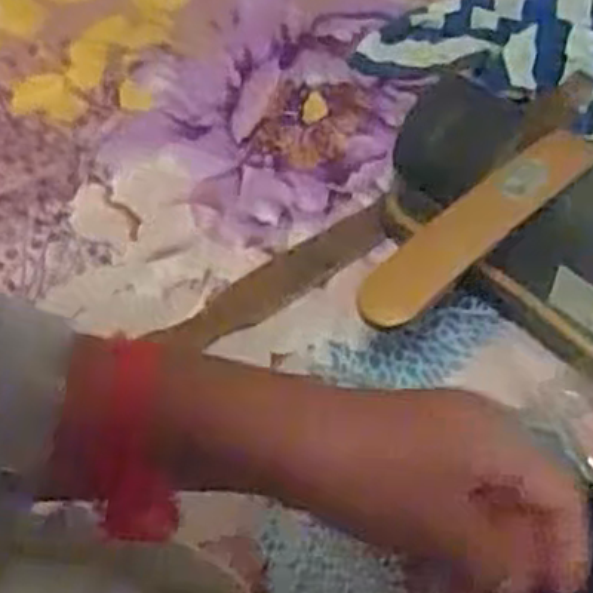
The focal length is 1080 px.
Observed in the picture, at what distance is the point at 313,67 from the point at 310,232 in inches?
6.35

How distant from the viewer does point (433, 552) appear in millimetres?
387

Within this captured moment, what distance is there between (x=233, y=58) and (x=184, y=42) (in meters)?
0.040

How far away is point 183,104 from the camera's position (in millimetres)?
737

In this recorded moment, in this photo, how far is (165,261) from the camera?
26.30 inches

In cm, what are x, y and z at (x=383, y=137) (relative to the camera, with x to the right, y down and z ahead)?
(5.7, -10.5, 70.6)

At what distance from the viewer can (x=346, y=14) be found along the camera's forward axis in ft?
2.634

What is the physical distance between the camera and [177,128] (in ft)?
2.370

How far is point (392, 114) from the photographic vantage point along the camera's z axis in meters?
0.714

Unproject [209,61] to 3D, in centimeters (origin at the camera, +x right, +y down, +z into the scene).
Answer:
(-6.1, -16.7, 76.7)

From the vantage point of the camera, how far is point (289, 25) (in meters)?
0.792

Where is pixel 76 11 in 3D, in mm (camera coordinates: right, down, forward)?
(-165, -215, 816)

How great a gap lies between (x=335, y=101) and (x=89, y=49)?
0.179 metres

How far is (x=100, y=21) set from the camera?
0.788 meters

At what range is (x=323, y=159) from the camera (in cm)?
71.0
